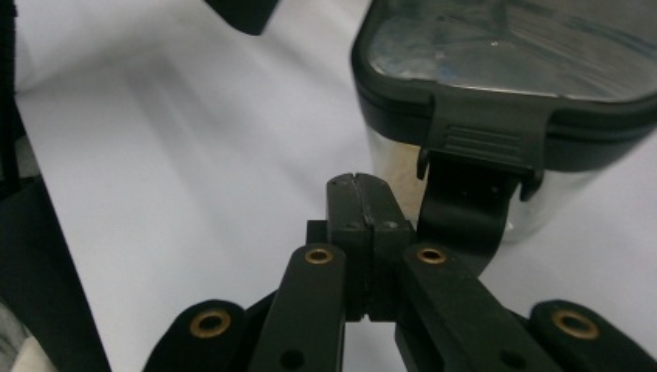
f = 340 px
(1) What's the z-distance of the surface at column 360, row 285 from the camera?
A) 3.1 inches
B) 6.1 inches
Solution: A
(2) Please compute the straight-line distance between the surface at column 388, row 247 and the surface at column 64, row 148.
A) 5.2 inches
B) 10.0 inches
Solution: B
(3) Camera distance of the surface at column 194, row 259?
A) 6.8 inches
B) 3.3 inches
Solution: A
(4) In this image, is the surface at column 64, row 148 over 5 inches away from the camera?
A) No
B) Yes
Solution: B
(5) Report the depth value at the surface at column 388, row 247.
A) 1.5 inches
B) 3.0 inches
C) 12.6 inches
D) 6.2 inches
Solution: B
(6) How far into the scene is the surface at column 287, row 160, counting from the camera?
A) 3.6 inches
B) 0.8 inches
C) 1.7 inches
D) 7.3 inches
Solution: D
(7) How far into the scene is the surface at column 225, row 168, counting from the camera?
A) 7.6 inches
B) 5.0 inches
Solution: A
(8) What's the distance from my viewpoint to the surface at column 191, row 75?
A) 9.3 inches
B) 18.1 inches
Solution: A
